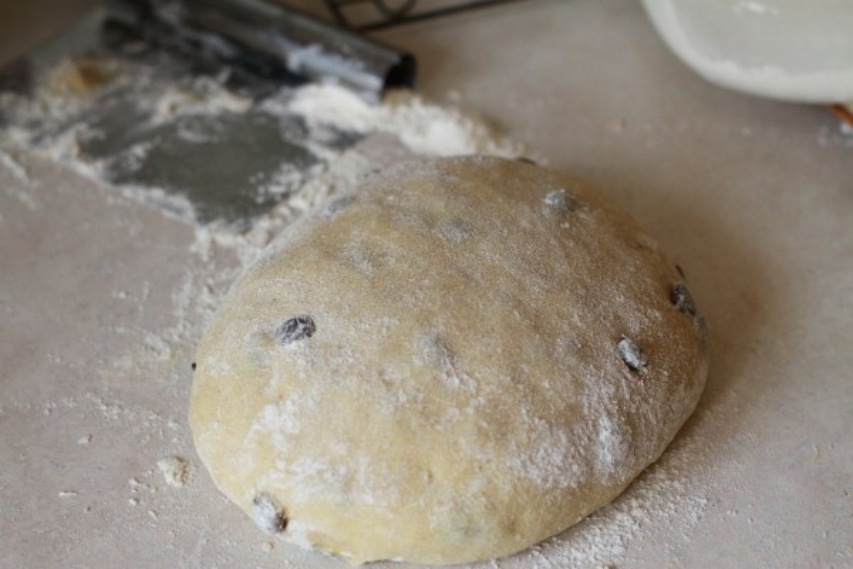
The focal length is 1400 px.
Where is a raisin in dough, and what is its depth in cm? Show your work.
Location: (447, 363)
Edge pixels: (195, 431), (690, 303)
Apparent size = √((690 - 195)² + (431 - 303)²) = 511 px
True size ≈ 18.5 cm
Distance from the camera = focal length × true size / apparent size = 1400 × 18.5 / 511 = 50.7 cm
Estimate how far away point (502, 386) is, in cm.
49.5
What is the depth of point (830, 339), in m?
0.584
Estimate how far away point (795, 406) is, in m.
0.557
